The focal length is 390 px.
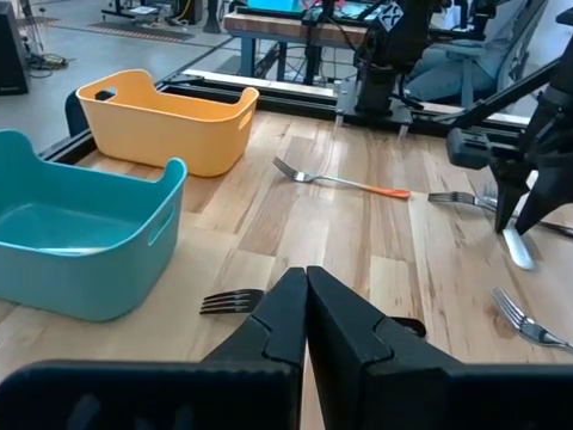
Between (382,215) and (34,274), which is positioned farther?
(382,215)

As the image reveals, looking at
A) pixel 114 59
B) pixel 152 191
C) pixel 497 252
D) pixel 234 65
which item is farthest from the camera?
pixel 114 59

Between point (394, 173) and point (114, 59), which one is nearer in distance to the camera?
point (394, 173)

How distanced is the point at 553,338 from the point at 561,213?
229mm

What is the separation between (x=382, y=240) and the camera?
0.395 metres

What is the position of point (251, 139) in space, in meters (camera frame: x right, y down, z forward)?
(-0.053, -0.112, 0.572)

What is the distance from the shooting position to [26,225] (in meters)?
0.354

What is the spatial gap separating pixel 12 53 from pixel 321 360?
3727 millimetres

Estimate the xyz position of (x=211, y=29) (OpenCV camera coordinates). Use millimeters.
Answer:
(-985, -2441, 5057)

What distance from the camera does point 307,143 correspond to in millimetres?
573

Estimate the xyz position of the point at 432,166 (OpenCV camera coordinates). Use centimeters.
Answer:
(20.4, -6.8, 54.9)

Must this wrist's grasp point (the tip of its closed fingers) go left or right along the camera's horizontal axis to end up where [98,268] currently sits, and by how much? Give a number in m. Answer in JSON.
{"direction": "left", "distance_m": 0.123}

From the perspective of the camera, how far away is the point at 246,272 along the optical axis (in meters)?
0.337

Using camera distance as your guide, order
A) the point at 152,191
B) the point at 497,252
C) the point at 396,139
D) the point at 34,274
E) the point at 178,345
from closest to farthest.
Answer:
the point at 34,274, the point at 178,345, the point at 152,191, the point at 497,252, the point at 396,139

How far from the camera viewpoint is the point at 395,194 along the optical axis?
18.49 inches

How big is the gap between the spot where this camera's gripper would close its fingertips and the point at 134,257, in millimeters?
181

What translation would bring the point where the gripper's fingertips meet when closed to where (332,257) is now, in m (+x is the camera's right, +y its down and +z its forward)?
(0.036, 0.020, 0.256)

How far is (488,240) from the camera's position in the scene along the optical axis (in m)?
0.414

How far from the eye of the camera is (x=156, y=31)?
5127 millimetres

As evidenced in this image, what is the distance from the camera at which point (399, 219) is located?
1.411 ft

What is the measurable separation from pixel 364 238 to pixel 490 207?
18.1 cm

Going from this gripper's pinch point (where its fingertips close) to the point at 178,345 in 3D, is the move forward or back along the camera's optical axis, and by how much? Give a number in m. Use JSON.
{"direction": "forward", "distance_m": 0.158}

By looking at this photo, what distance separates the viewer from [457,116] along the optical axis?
0.653 metres

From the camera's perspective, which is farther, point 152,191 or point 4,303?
point 152,191

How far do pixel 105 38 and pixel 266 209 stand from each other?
5.154 metres

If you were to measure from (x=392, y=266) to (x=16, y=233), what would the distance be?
0.348 meters

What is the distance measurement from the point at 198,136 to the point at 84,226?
0.496 feet
